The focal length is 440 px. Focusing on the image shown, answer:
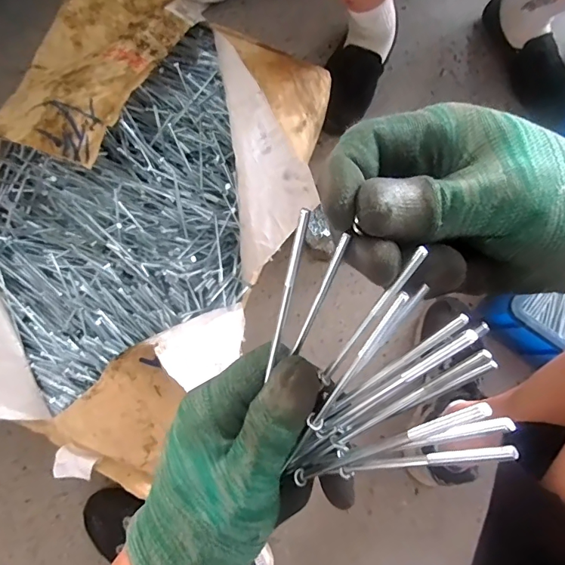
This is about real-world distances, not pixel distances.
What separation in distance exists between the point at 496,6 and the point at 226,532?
1.010 meters

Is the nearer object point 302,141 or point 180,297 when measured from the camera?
point 180,297

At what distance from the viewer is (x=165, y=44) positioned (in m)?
0.635

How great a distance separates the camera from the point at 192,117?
28.06 inches

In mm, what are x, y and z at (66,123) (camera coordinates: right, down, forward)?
(-280, -206, 565)

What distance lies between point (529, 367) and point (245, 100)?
624 mm

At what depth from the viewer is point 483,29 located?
867 mm

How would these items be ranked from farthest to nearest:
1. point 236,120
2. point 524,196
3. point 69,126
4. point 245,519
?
point 236,120
point 69,126
point 245,519
point 524,196

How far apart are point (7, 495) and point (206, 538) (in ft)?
2.336

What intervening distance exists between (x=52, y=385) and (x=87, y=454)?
0.119m

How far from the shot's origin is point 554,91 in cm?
80.0

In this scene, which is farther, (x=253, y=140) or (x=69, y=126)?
(x=253, y=140)

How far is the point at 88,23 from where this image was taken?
26.46 inches

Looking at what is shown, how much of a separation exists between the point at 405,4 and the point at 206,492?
38.79 inches

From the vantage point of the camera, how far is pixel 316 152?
0.762 metres

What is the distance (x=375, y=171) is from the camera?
187 mm

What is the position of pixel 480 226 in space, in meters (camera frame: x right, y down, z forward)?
(0.080, -0.023, 0.177)

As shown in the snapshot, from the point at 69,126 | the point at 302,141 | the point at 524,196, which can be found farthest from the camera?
the point at 302,141

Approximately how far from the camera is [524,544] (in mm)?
368

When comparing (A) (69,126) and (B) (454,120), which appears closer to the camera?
(B) (454,120)

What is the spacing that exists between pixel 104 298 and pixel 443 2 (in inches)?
34.49

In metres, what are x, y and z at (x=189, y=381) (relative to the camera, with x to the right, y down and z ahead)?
(-0.122, 0.129, 0.568)

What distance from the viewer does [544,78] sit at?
31.63 inches
